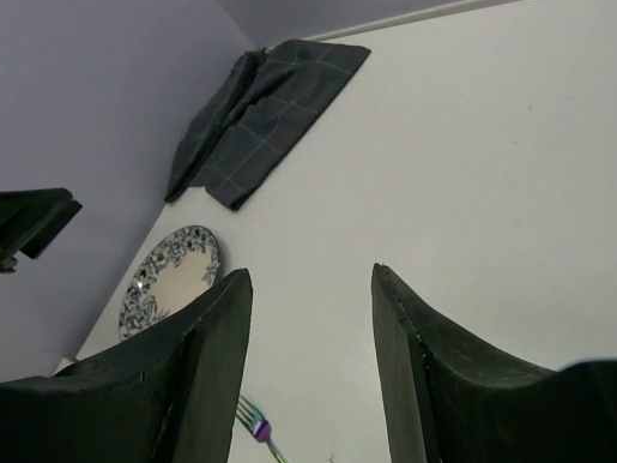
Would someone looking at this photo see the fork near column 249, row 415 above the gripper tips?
No.
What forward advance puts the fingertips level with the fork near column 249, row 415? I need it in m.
0.085 m from the fingertips.
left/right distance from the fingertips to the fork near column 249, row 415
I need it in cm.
Looks like 8.3 cm to the left.
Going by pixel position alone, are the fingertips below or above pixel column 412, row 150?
In the frame, the fingertips are below pixel column 412, row 150.
